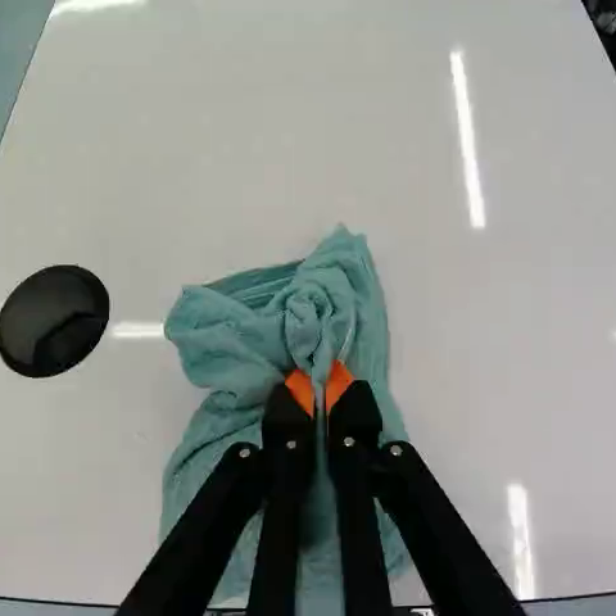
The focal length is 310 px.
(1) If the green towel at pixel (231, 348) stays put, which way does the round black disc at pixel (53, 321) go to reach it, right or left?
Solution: Right
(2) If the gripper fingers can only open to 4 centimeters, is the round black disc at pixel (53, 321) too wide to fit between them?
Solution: Yes
